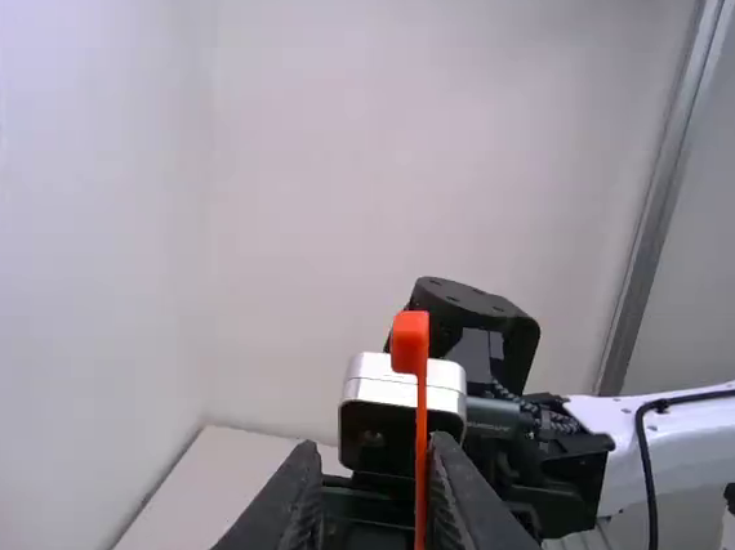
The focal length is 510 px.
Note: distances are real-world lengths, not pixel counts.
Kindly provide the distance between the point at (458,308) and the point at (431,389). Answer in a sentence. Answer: It comes to 0.094 meters.
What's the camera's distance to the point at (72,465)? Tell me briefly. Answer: 0.661 meters from the camera.
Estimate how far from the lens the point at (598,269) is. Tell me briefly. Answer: Roughly 0.909 meters.
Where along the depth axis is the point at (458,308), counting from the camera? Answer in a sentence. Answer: It's roughly 0.256 meters from the lens.
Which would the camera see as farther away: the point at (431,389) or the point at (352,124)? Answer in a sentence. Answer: The point at (352,124) is the more distant one.
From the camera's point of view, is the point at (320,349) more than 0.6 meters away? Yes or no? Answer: yes
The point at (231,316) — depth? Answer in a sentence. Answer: It's 1.019 meters away.
